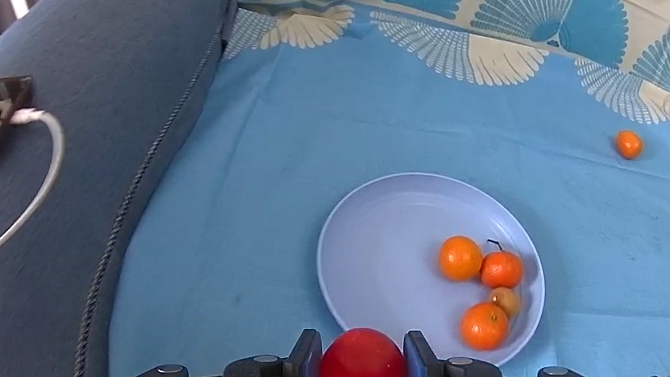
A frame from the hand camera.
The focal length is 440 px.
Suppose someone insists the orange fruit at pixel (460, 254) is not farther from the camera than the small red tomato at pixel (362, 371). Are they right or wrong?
Wrong.
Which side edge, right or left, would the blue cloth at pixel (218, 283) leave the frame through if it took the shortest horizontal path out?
Left.
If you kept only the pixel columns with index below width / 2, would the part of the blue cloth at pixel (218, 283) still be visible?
Yes.
